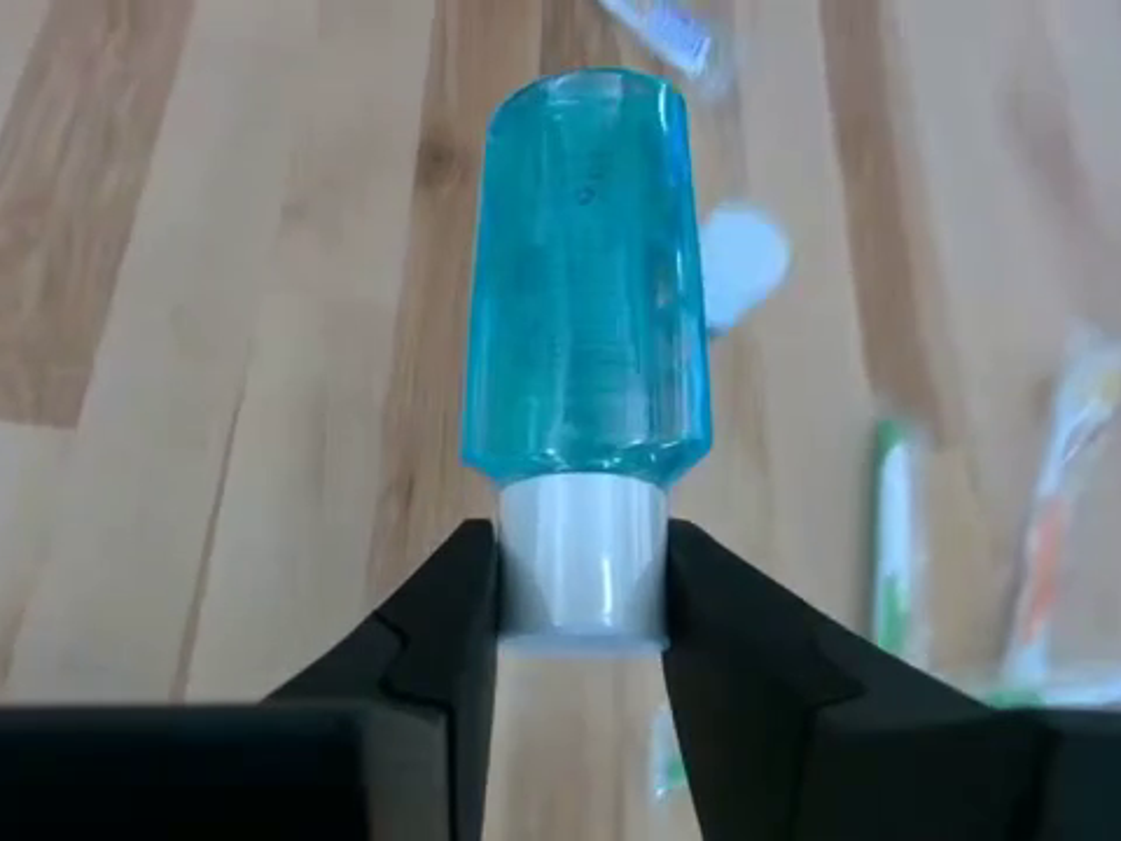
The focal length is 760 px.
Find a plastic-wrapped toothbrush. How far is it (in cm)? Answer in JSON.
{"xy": [1094, 381], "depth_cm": 29.8}
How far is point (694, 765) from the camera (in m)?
0.085
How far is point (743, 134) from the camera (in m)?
0.311
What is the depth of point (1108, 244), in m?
0.335
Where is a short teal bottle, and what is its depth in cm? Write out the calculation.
Location: (589, 393)
Endpoints: (470, 359), (706, 359)
Size in pixels = 706 - 470 = 236 px
True size ~ 3.2 cm
Depth = focal length * true size / size in pixels = 760 * 3.2 / 236 = 10.3 cm
